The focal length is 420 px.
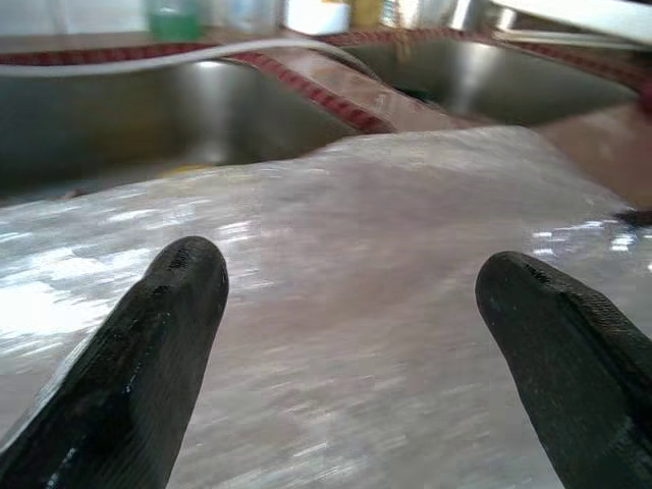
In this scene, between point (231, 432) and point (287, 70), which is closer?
point (231, 432)

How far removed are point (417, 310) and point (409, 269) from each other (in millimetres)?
20

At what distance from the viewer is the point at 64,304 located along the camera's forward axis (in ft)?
0.45

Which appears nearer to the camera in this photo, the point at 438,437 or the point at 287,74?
the point at 438,437

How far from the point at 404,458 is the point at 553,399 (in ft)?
0.21

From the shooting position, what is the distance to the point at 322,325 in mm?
148

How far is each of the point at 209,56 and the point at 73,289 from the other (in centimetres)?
40.9

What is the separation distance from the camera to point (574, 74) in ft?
2.13

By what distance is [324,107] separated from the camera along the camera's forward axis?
40.0cm

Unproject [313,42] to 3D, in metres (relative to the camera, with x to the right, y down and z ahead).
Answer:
(-0.019, -0.262, 0.527)

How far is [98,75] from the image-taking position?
42.4cm

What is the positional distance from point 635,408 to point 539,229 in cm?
17.3

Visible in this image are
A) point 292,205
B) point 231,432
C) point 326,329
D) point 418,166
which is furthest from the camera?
point 418,166

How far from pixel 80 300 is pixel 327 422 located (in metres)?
0.09

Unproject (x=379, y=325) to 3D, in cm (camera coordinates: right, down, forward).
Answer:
(1.9, 2.9, 15.3)

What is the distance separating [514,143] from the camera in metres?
0.30

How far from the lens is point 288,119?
17.63 inches

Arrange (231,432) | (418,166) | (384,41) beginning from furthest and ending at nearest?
(384,41), (418,166), (231,432)

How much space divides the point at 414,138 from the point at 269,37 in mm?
377

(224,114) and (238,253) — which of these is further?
(224,114)

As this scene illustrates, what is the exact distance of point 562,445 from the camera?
0.07 meters

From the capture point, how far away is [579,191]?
260 millimetres

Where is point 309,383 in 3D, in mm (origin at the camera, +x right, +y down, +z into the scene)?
(-6, 44, 132)
